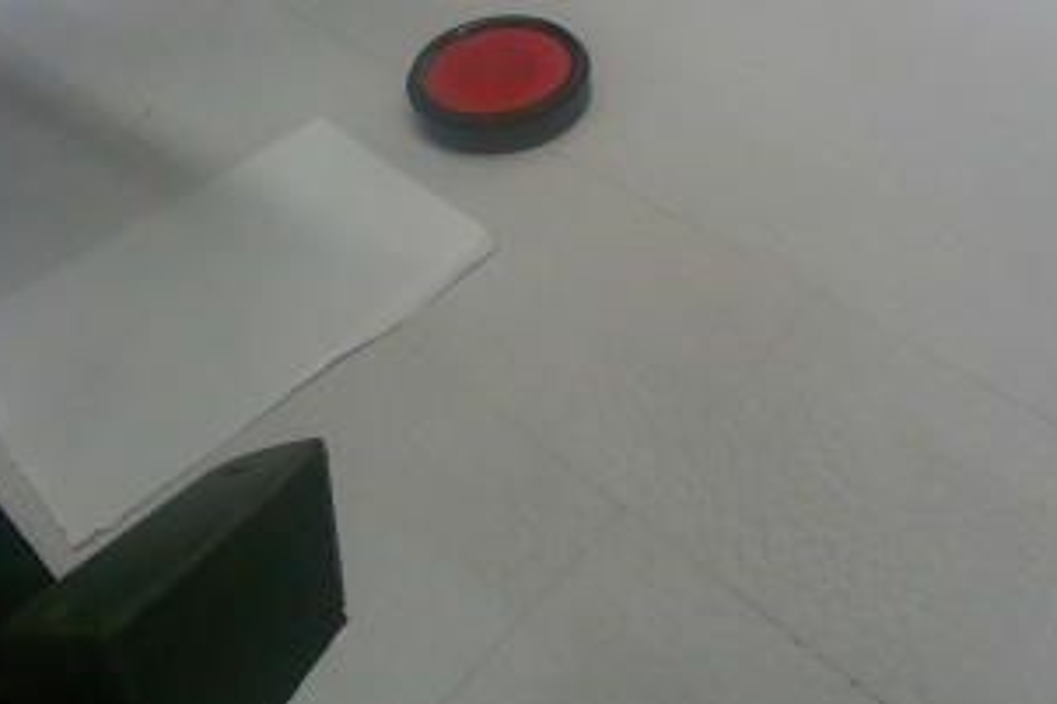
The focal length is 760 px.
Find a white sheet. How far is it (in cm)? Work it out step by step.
Pixel: (148, 348)
Endpoints: (7, 443), (395, 173)
Apparent size = sqrt((395 - 7)^2 + (443 - 173)^2) = 473 px
Real size: about 14.5 cm
Depth = focal length * real size / apparent size = 760 * 14.5 / 473 = 23.3 cm
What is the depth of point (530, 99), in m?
0.274
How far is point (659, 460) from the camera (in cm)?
20.5
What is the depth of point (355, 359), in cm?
22.9
